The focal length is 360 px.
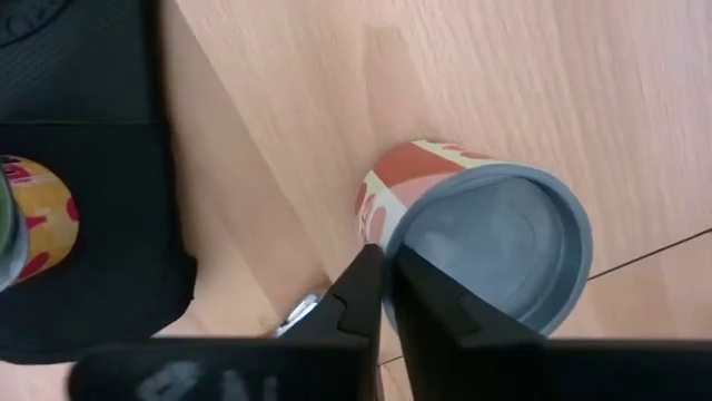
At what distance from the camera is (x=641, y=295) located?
214mm

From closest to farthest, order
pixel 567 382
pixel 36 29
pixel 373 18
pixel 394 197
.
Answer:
1. pixel 567 382
2. pixel 394 197
3. pixel 373 18
4. pixel 36 29

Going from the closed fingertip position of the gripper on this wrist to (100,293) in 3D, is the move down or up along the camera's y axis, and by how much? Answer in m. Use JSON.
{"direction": "down", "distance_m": 0.031}

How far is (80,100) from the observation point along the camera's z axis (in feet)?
0.562

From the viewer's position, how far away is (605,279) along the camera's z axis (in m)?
0.207

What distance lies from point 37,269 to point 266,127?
13.2cm

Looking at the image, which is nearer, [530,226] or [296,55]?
[530,226]

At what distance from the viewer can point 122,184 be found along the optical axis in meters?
0.181

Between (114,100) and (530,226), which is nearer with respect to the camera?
(530,226)

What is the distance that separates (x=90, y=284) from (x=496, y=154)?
0.698ft

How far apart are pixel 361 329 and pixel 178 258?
6.43 inches

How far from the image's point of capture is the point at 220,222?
20.7 centimetres

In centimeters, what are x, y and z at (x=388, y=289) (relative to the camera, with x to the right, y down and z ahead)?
(0.9, 2.3, 9.2)

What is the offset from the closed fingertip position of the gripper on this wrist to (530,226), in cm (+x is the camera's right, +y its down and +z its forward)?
(4.5, -1.0, 0.4)

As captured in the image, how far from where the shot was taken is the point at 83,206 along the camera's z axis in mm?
184

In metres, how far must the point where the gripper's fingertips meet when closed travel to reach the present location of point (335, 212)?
0.056

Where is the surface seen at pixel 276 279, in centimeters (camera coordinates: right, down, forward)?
(-4.8, 4.8, 22.0)

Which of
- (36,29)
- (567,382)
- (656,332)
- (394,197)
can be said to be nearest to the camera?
(567,382)

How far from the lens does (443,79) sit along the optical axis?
14.5 centimetres

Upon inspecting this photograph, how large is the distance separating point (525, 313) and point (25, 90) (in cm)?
23.5

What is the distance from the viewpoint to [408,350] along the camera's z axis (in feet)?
0.270

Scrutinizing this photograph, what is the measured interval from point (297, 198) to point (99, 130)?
0.106 m

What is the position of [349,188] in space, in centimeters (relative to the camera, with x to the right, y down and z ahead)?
(-0.2, -0.5, 15.8)

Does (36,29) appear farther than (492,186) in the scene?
Yes

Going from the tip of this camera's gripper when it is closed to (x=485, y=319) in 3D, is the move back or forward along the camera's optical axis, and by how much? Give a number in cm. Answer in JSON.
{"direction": "back", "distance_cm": 4.8}

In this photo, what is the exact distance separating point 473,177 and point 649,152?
0.386ft

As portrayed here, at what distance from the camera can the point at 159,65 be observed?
176 millimetres
